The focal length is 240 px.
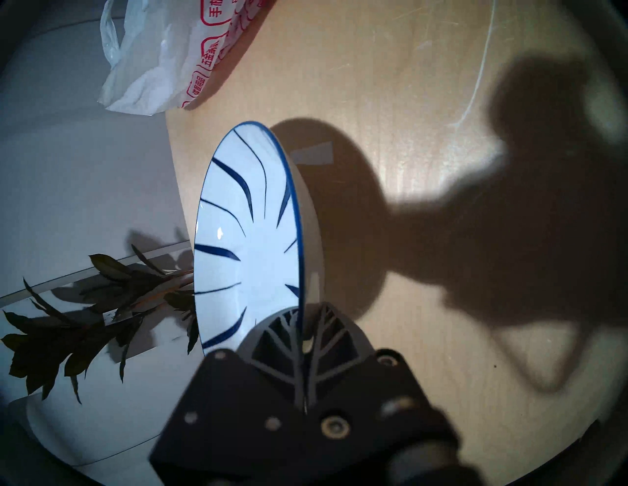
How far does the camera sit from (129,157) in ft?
3.931

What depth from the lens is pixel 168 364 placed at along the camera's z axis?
143.7cm

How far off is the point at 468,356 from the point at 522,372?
1.25 inches

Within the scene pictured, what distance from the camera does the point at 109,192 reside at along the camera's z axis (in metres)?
1.155

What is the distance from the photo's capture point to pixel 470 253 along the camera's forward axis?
115mm

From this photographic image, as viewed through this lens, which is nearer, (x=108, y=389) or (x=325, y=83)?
(x=325, y=83)

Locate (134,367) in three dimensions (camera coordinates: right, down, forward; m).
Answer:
(-1.079, 0.771, 1.277)

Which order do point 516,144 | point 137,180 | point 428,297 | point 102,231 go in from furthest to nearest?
point 137,180 > point 102,231 > point 428,297 > point 516,144

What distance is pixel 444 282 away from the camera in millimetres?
128

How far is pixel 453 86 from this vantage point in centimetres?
9.8

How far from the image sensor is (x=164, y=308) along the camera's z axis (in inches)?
49.89

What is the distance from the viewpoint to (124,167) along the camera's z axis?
1.186 metres

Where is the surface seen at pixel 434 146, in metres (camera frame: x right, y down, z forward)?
(0.063, -0.048, 0.114)

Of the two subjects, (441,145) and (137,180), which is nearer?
(441,145)

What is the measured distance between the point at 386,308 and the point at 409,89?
13.4 centimetres

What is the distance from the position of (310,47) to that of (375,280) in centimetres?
16.7

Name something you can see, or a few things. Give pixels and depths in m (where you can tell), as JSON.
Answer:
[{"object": "open white plastic bag", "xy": [153, 67], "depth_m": 0.175}, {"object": "plate", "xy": [248, 237]}]

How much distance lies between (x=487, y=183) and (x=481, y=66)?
0.175 ft
